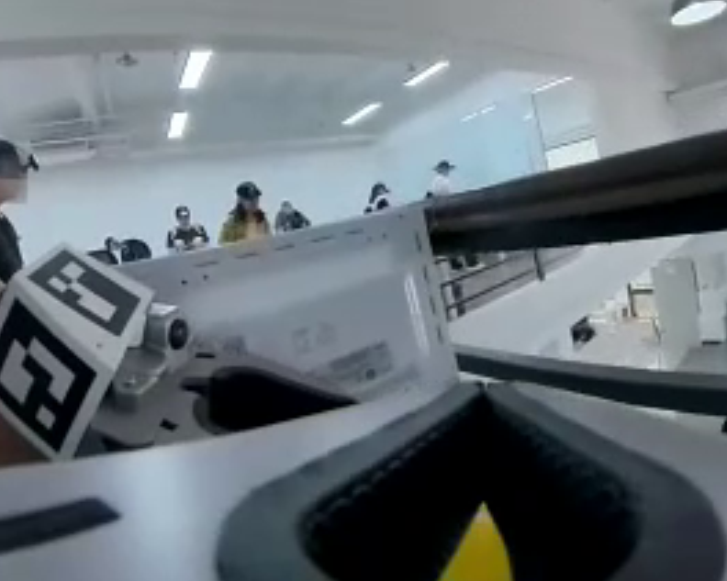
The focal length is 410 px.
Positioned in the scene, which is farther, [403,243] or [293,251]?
[403,243]

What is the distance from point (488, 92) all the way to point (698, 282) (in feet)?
16.173

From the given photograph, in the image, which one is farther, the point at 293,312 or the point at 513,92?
the point at 513,92

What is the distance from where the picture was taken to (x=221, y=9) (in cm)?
205.3

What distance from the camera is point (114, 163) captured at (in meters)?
5.733

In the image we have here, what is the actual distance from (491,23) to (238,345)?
359.2 centimetres

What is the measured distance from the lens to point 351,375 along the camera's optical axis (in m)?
0.447

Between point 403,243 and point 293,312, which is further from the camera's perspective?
point 403,243

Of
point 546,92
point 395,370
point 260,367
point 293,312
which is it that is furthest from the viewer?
point 546,92

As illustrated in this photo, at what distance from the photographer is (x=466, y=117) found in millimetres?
5033

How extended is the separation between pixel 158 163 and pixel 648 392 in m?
6.790

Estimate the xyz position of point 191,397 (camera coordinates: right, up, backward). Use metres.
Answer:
(-0.091, -0.058, -0.233)

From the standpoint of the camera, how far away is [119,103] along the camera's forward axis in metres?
5.467

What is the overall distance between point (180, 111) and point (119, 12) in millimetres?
3810

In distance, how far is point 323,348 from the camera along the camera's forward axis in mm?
431

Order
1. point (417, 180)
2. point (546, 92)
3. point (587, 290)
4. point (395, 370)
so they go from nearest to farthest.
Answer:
point (395, 370)
point (587, 290)
point (546, 92)
point (417, 180)

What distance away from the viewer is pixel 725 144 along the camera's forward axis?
0.667 ft

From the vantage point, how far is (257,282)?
0.422m

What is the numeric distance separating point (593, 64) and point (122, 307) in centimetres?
489.3

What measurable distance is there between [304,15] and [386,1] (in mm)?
674

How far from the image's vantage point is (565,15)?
337.0 centimetres

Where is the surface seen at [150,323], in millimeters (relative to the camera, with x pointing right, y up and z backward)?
(-118, -22, -238)

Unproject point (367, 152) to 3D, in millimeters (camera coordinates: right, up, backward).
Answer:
(5, 2083, -6259)
